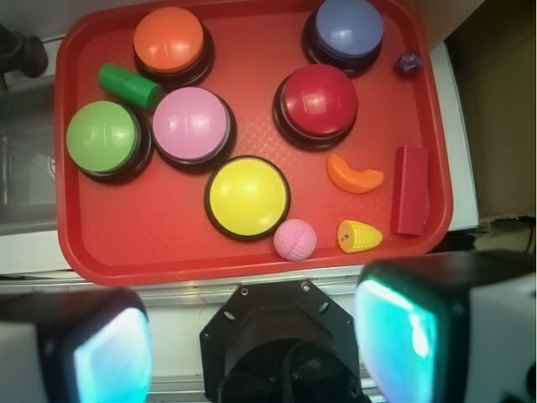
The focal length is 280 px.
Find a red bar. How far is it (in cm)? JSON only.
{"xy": [409, 190], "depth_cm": 28.6}
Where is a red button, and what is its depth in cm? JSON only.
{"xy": [317, 103], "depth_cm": 25.9}
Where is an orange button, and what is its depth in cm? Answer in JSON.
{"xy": [169, 41], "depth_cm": 26.2}
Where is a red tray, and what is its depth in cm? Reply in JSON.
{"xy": [159, 243], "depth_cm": 28.7}
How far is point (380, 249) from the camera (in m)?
0.28
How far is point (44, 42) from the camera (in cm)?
30.0
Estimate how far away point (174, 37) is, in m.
0.26
